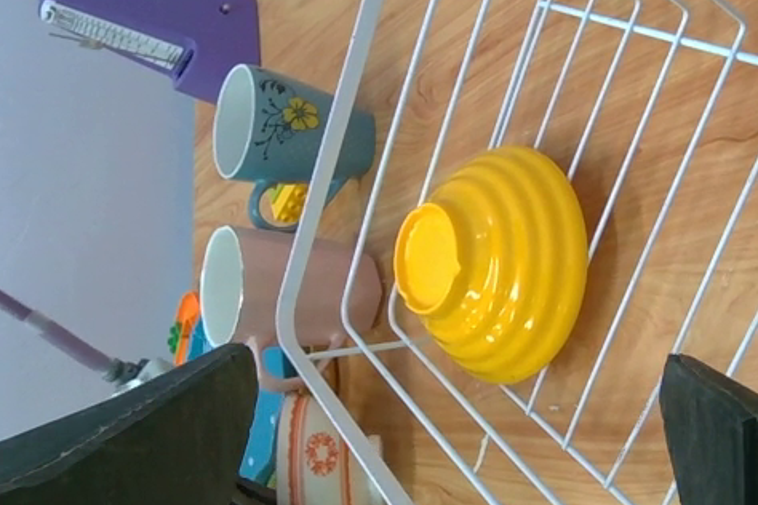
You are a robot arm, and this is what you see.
To end up at the yellow bowl at <491, 243>, should the pink mug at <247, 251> be nudged left or right?
A: left B: right
B
Is the yellow bowl at <491, 243> wider than a width of 1.7 inches?
A: Yes B: No
A
